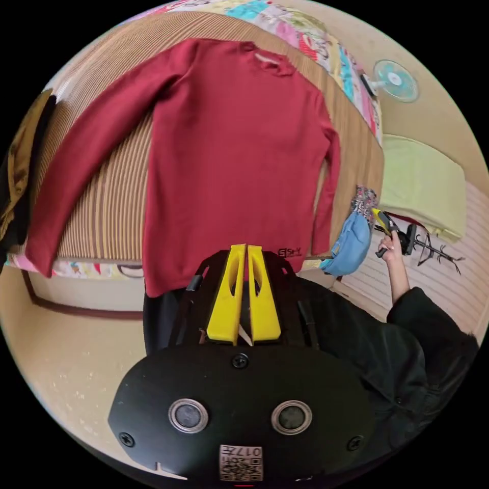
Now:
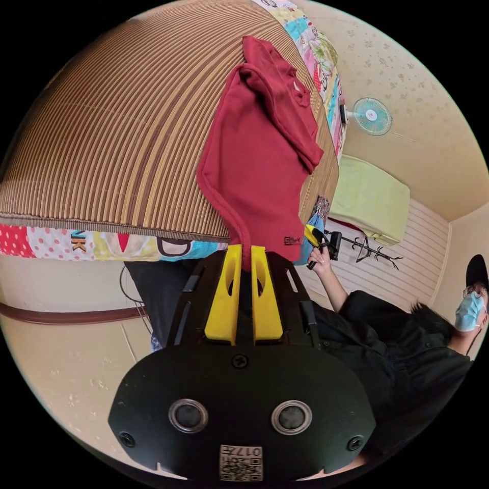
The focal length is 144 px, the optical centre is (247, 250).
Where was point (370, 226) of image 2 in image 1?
[431, 219]
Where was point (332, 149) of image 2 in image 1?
[366, 127]
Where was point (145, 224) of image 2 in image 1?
[108, 257]
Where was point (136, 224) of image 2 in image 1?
[103, 257]
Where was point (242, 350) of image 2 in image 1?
on the gripper
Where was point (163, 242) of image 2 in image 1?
[127, 269]
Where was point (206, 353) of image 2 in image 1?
on the gripper
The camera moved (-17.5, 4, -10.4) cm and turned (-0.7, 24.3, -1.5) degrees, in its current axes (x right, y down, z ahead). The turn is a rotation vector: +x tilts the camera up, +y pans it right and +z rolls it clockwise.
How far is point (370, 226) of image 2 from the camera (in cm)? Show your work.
Same point in image 1: (431, 219)
Lens distortion: too large to triangulate
Estimated depth ~ 161.3 cm
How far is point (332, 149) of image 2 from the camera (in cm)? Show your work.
Same point in image 1: (366, 127)
Lens distortion: too large to triangulate
Estimated depth ~ 76.3 cm
